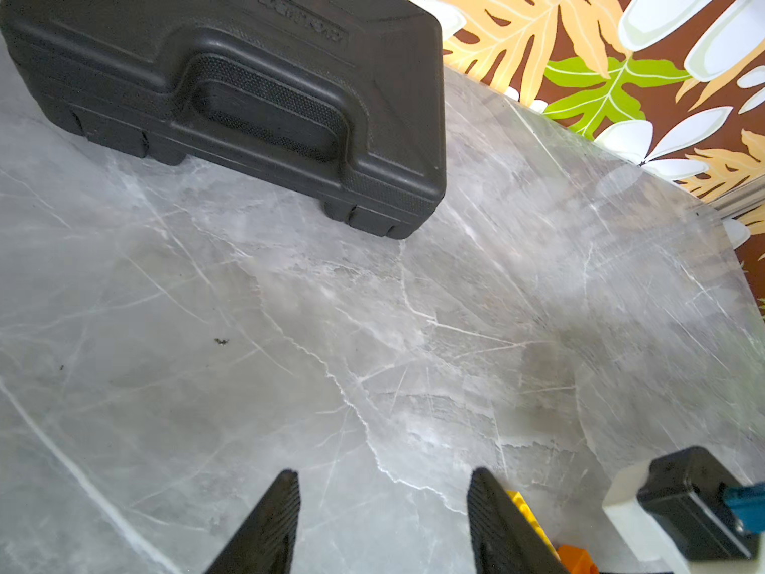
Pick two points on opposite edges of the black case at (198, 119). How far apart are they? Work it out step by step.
Actual size ≈ 23.2 cm
Edges: (49, 119), (443, 119)
Size in the image = 443 − 49 = 394 px
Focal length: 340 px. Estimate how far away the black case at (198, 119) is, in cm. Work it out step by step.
Depth = focal length × actual size ÷ size in the image = 340 × 23.2 ÷ 394 = 20.0 cm
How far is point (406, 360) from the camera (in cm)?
24.0
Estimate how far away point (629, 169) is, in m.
0.51
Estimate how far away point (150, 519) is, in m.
0.15
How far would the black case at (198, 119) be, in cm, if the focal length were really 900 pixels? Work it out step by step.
Depth = focal length × actual size ÷ size in the image = 900 × 23.2 ÷ 394 = 53.0 cm
